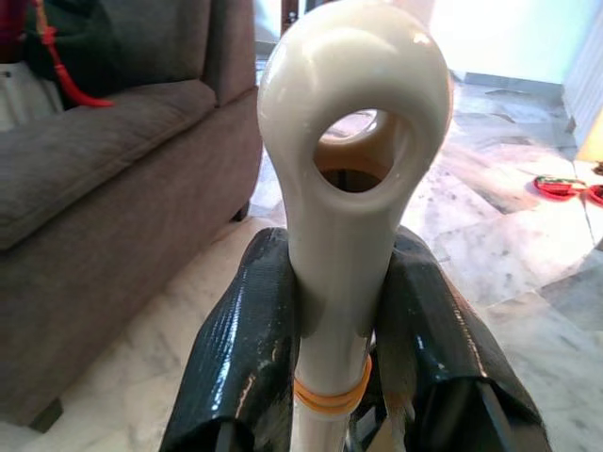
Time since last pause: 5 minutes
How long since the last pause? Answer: It has been 5 minutes since the last pause.
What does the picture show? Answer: A black gripper holds a cream-coloured handle with a hole through its rounded end, in a room with a sofa and a shiny stone floor.
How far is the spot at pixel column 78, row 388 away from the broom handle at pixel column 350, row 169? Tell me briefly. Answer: Looks like 102.1 cm.
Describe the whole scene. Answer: Two dark gripper fingers hold a glossy, pale handle upright in the middle of the view, with an orange band around it lower down. A grey-brown sofa is on the left, with a red cord hanging over its seat. Light shines on the marbled floor behind, where a red object lies on the right.
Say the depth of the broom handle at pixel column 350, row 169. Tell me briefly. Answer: It's 7.1 cm away.
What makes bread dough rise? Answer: Yeast
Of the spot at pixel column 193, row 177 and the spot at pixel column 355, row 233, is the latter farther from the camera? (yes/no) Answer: No.
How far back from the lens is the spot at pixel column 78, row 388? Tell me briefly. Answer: Its depth is about 85.7 cm.
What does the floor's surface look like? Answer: It is shiny and marbled, with pale and grey patches.
